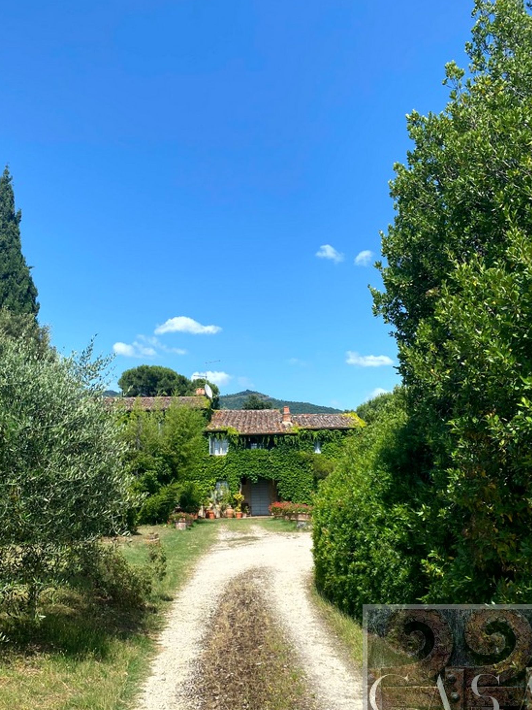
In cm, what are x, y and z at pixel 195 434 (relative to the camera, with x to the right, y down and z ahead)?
(-454, 513, 3202)

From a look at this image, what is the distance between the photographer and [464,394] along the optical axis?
238 inches

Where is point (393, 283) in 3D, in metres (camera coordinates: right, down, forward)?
(2.57, -1.42, 10.40)

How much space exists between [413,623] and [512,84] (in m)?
9.36

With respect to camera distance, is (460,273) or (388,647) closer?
(460,273)

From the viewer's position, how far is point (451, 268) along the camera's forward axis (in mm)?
8875

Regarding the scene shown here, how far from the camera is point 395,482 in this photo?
972 centimetres

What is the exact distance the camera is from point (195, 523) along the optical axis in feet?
99.4

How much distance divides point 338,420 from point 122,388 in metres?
39.4

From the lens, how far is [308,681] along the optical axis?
7.63m

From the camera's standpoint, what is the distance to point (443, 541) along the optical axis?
710 centimetres

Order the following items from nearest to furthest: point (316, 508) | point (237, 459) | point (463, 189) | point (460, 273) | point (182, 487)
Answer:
point (460, 273) → point (463, 189) → point (316, 508) → point (182, 487) → point (237, 459)

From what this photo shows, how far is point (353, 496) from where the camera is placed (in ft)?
35.5

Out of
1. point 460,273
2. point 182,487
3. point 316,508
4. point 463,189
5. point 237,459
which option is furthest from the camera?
point 237,459

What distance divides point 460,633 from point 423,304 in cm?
584

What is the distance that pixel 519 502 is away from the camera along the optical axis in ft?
16.2

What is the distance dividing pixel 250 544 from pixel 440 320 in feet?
61.2

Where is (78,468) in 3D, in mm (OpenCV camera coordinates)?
(-3163, 1921, 8302)

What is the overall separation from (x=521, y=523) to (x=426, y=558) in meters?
3.40

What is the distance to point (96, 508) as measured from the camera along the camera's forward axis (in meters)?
8.87

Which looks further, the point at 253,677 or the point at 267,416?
the point at 267,416

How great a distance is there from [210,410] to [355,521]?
101ft

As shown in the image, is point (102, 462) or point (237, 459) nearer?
point (102, 462)
